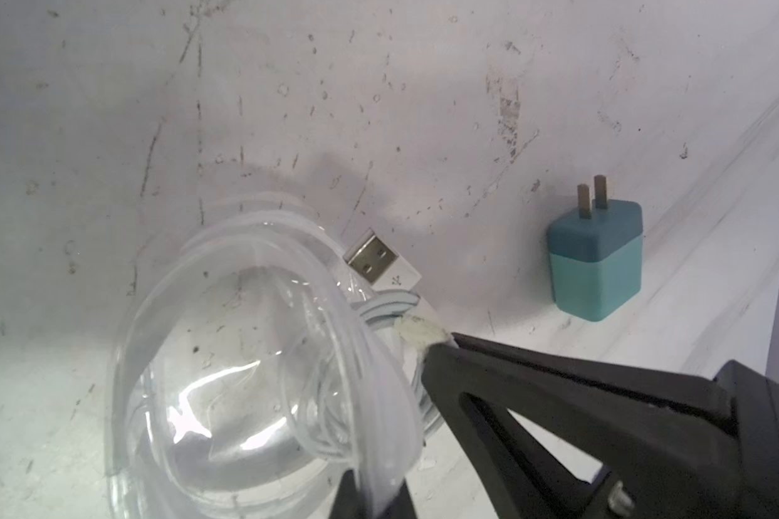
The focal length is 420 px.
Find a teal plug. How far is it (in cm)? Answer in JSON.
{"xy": [593, 240], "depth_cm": 19.5}
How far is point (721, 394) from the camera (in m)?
0.117
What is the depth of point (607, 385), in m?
0.120
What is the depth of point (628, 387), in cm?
11.9
